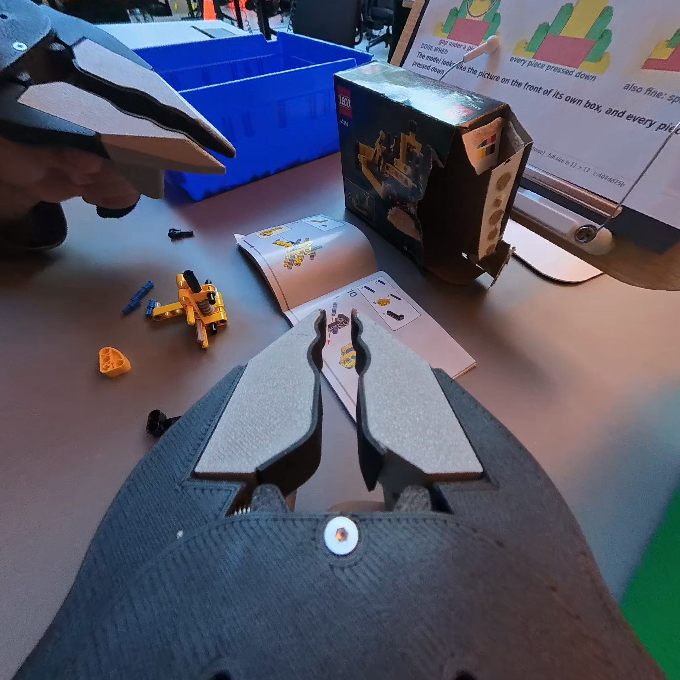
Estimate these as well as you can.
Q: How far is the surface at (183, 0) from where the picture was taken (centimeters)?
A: 478.8
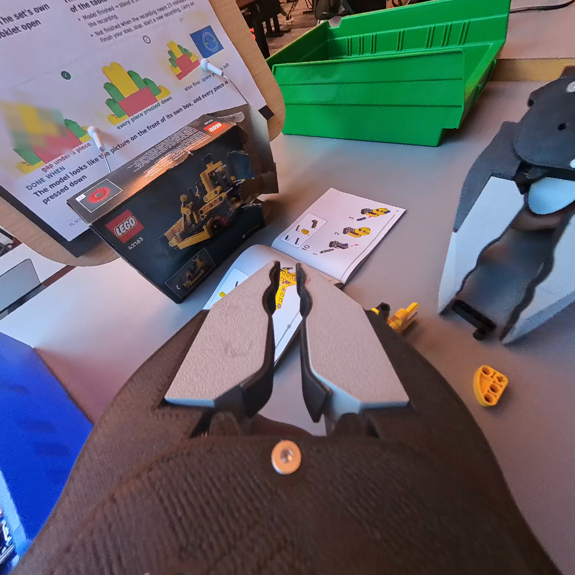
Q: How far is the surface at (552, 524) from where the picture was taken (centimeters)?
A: 12.5
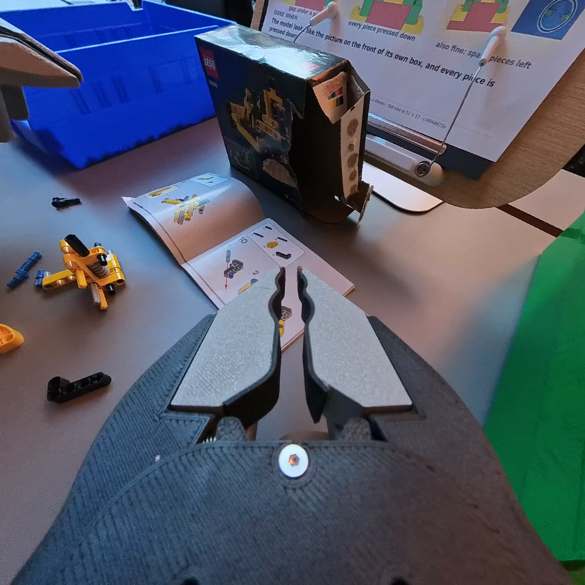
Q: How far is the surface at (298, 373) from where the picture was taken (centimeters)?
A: 17.3
